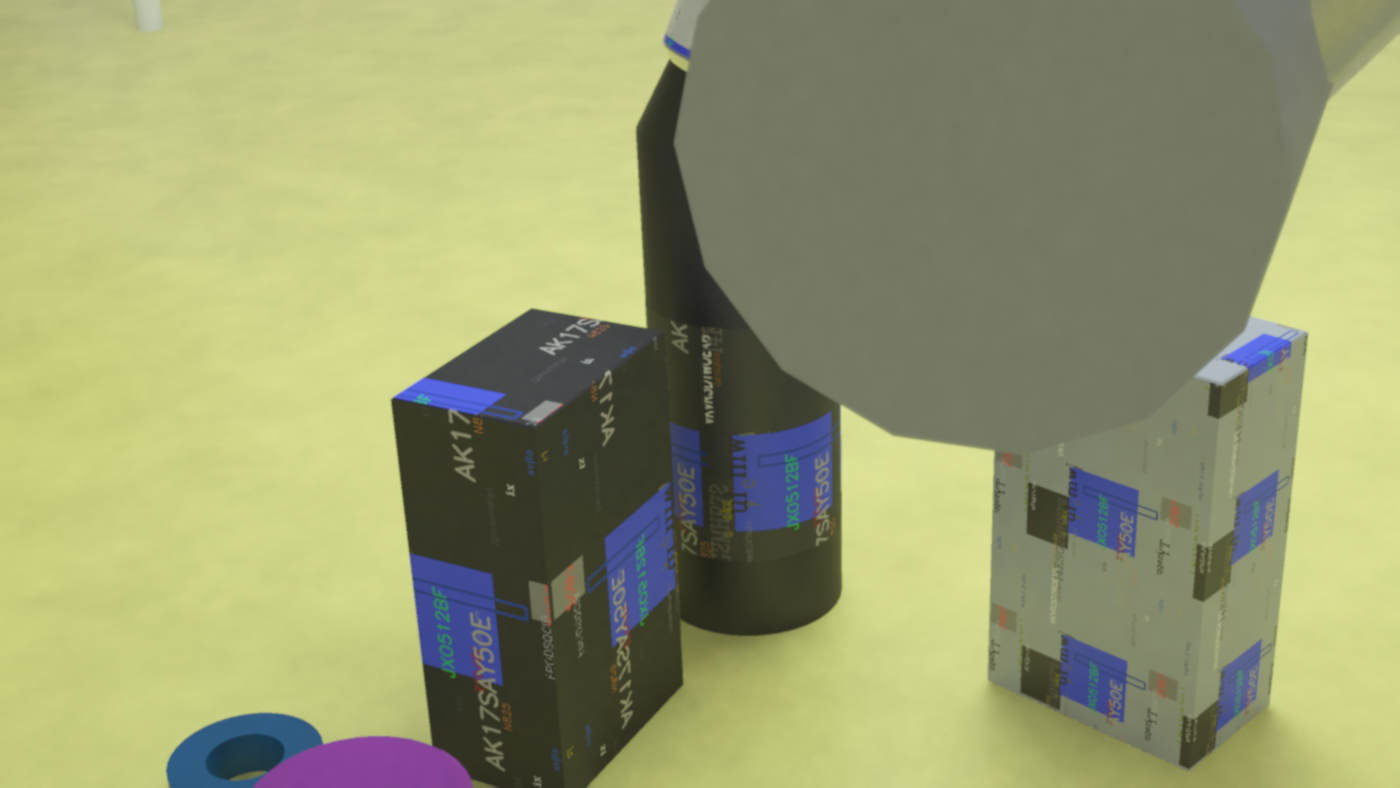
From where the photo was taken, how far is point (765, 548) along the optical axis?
853 mm

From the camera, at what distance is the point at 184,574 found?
946mm

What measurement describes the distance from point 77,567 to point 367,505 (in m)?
0.150

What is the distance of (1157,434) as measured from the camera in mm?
720

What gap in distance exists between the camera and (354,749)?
615mm

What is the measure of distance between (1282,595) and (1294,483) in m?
0.118

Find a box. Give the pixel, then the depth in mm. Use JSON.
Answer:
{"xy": [1155, 557], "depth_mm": 740}

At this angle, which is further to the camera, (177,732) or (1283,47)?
(177,732)

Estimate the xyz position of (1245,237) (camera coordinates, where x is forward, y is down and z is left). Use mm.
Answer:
(299, -25, -87)

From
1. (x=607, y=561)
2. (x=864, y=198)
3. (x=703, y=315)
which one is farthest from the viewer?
(x=703, y=315)

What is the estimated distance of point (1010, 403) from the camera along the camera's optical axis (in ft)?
1.073

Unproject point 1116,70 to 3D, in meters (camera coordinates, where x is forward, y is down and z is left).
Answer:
(0.296, -0.051, -0.066)

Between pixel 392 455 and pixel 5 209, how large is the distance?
0.598 metres

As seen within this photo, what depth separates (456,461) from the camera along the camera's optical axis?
71.2 centimetres

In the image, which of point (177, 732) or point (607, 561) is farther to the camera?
point (177, 732)

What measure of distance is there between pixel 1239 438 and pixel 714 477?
0.776ft

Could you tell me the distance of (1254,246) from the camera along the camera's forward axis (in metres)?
0.299

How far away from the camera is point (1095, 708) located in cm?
79.0
